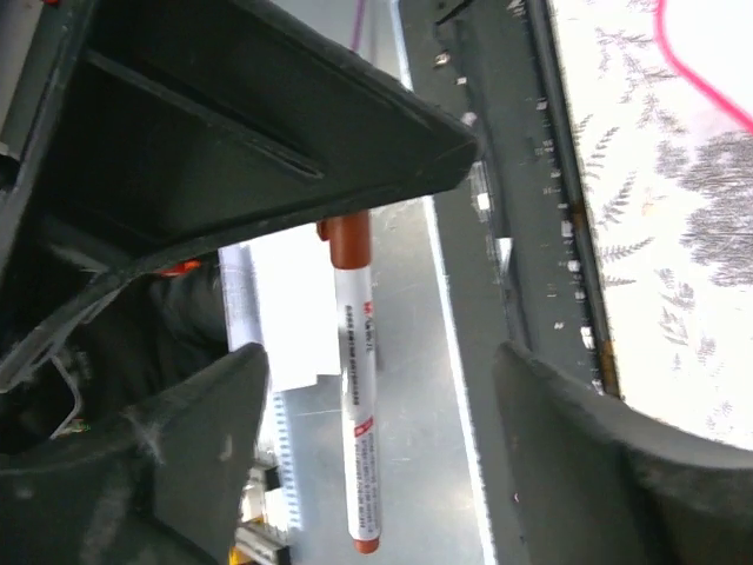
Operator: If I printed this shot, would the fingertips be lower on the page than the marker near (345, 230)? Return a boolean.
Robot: true
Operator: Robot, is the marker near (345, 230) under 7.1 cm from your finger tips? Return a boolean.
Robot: true
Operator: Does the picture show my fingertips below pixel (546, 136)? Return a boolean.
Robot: true
